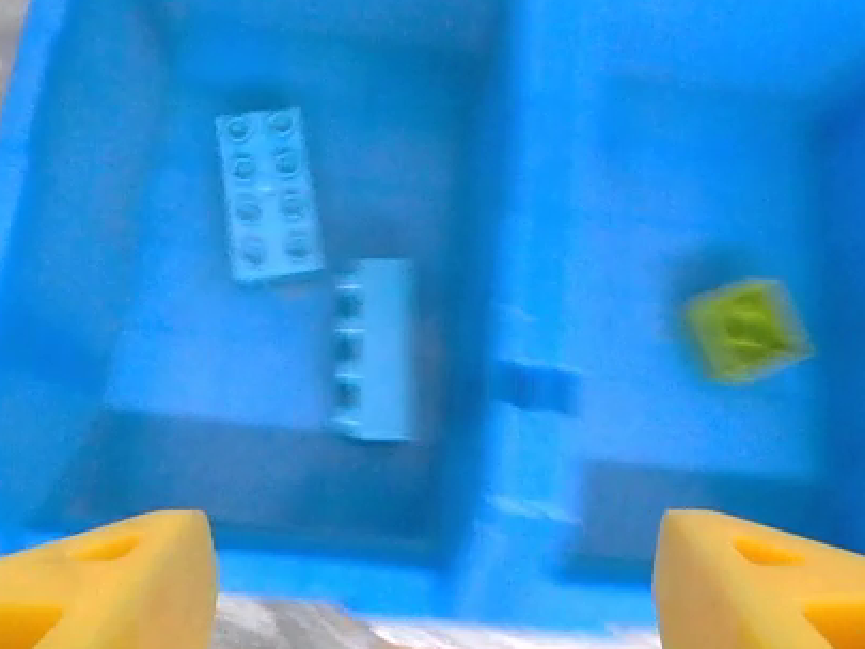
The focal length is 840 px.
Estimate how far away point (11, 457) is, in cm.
23.2
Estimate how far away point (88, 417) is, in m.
0.295
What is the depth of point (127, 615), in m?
0.069
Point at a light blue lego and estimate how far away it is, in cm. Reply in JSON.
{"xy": [268, 178], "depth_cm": 32.6}
